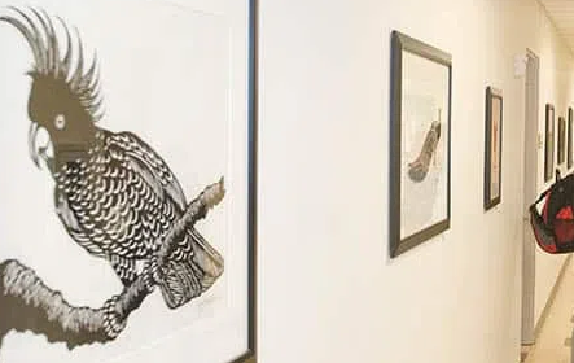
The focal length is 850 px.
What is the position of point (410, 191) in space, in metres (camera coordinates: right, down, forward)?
(0.39, 0.03, 2.70)

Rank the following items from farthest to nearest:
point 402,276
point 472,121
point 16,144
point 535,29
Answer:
point 535,29 > point 472,121 > point 402,276 > point 16,144

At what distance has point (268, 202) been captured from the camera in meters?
1.69

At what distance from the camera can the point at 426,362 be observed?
3.07 m

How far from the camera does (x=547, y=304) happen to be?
795 centimetres

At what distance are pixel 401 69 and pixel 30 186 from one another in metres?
1.68

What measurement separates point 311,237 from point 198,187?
594 millimetres

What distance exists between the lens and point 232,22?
1.47 m

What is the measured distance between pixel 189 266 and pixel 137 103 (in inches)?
11.6

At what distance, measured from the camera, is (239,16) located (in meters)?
1.49

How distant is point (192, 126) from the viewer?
53.5 inches

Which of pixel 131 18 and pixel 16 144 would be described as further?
pixel 131 18

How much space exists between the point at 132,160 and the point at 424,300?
1990 mm

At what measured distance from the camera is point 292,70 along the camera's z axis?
5.87 ft

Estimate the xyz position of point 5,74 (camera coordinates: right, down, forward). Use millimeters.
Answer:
(-303, -117, 960)

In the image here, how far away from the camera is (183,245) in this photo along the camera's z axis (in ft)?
4.41

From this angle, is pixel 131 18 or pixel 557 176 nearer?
pixel 131 18

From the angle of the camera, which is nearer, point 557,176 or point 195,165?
point 195,165

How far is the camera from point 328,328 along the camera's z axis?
2072mm

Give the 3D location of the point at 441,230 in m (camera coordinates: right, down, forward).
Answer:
(0.57, 0.18, 3.12)

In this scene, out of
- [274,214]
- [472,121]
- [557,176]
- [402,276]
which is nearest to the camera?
[274,214]

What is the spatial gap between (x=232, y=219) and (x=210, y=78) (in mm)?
256

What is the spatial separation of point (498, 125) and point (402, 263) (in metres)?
2.10
